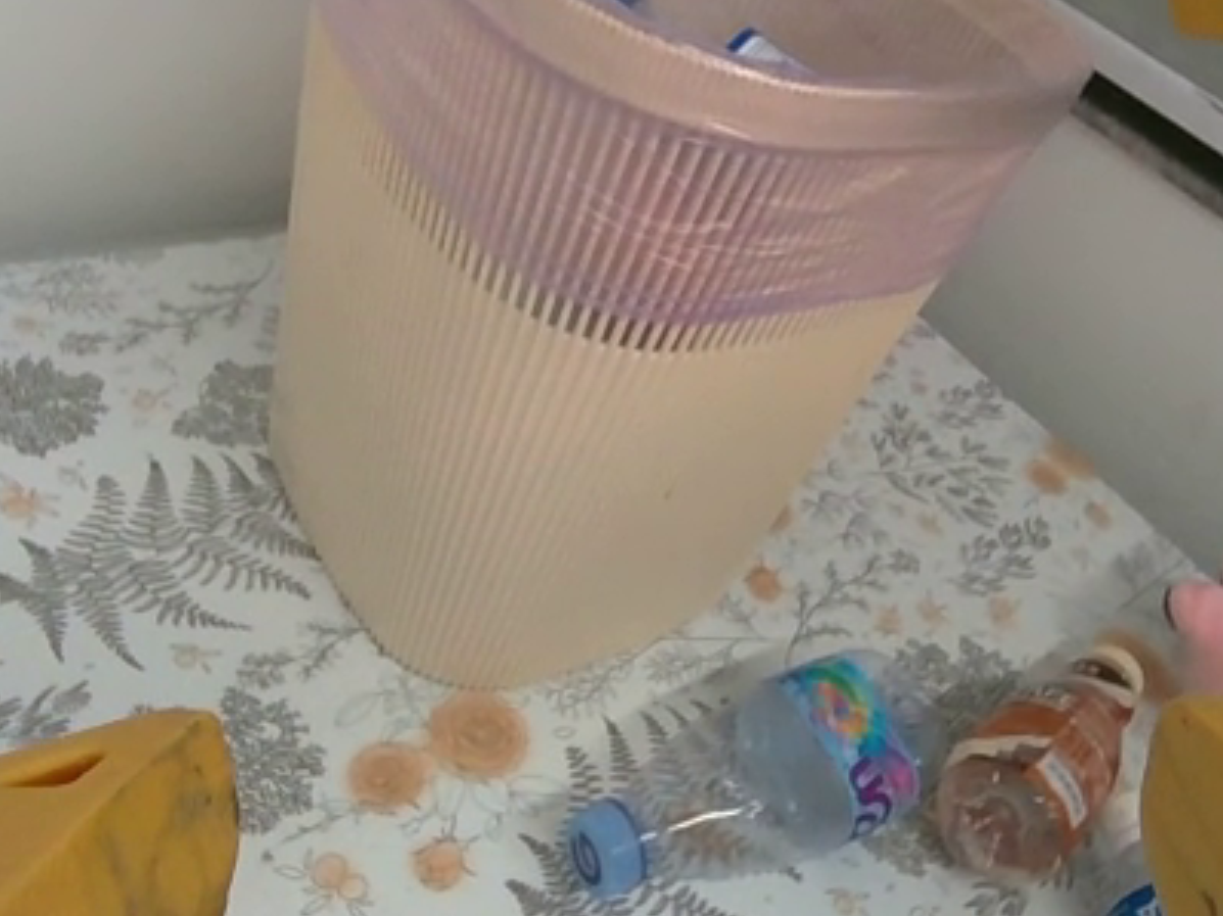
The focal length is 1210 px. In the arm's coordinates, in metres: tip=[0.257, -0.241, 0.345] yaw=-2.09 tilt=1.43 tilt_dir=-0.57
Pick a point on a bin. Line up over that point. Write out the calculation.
Bin: at (586, 381)
Going straight down, the gripper lands: below the image
Gap right in the image ≈ 0.019 m
Gap up in the image ≈ 0.253 m
Image right, in the arm's axes = (cos(yaw), sin(yaw)) = (cos(-2.09), sin(-2.09)) = (-0.496, -0.868)
Image up, in the arm's axes = (-sin(yaw), cos(yaw)) = (0.868, -0.496)
Move = gap right * image right + gap up * image up = 0.019 * (-0.496, -0.868) + 0.253 * (0.868, -0.496) = (0.210, -0.142) m
New position = tip + move = (0.257, -0.241) + (0.210, -0.142) = (0.467, -0.383) m
Distance to move = sqrt(0.210^2 + (-0.142)^2) = 0.254 m
Lined up to begin with (within 0.02 m)? 0.254 >= 0.02, so no
